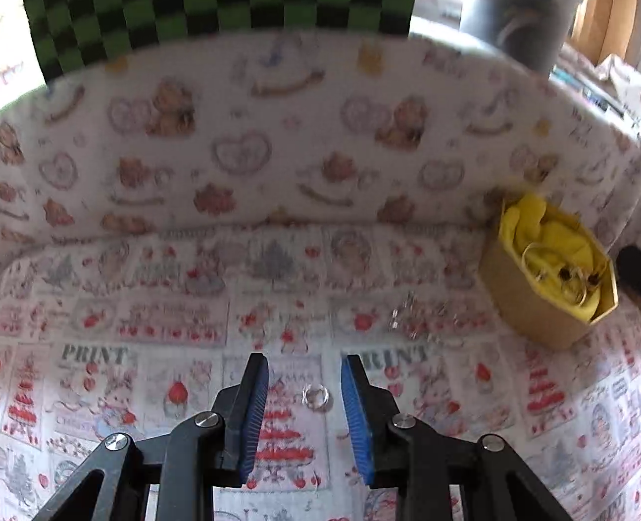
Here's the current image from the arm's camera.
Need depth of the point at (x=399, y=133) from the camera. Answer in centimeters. 16.6
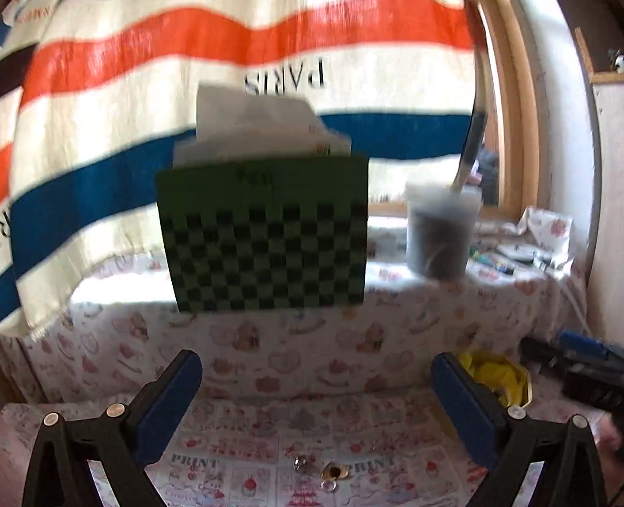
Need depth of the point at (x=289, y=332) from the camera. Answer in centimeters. 26.5
